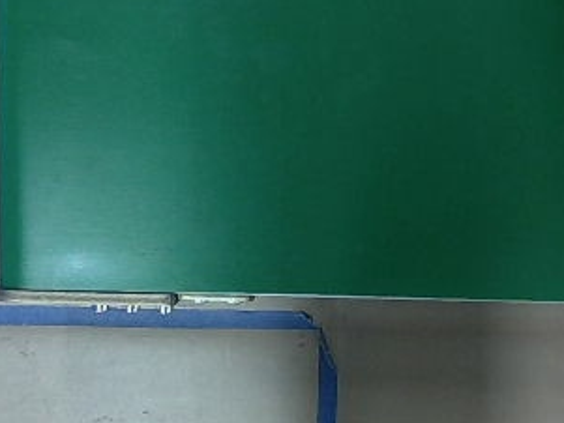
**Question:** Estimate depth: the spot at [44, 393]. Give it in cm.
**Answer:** The depth is 45.6 cm.

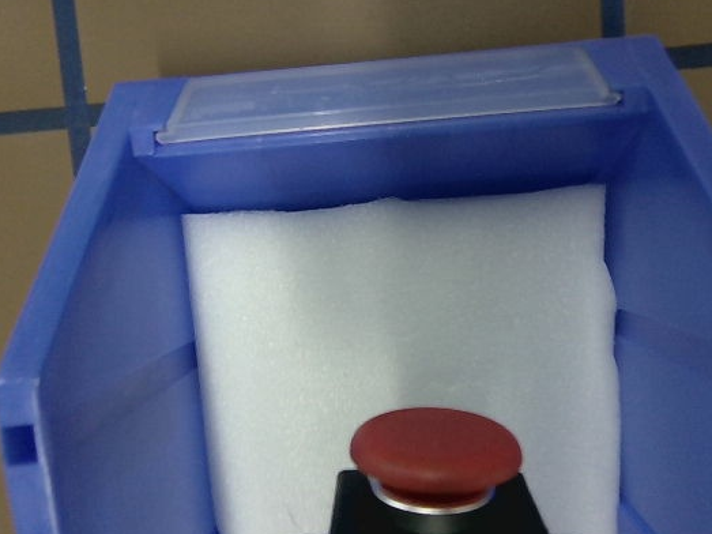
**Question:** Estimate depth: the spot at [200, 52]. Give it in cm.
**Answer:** The depth is 28.5 cm.

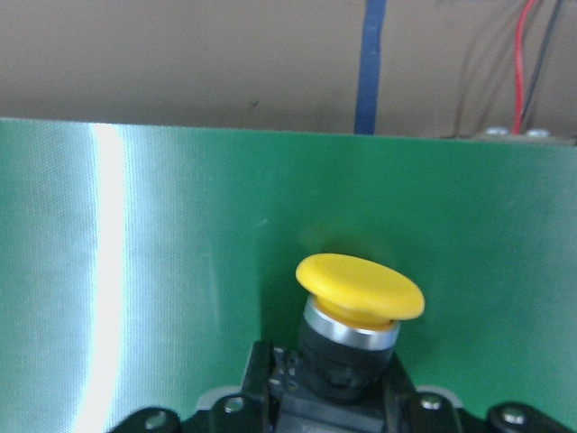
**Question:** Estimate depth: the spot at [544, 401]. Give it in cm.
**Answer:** The depth is 15.6 cm.

